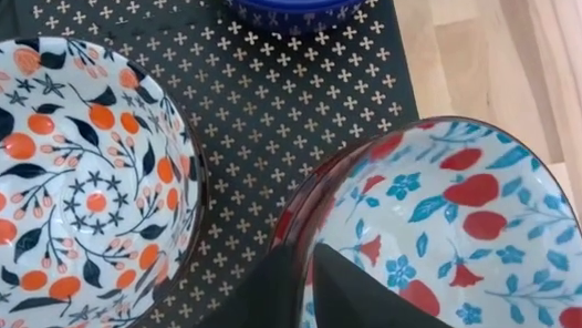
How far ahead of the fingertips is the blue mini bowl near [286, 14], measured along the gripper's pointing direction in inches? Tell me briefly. Estimated 3.4 in.
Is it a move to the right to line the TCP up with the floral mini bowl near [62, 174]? No
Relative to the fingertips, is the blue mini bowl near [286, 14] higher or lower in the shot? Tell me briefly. In the shot, the blue mini bowl near [286, 14] appears higher than the fingertips.
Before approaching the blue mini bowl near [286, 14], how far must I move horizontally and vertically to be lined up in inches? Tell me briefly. Roughly 0.1 in left and 3.0 in up.
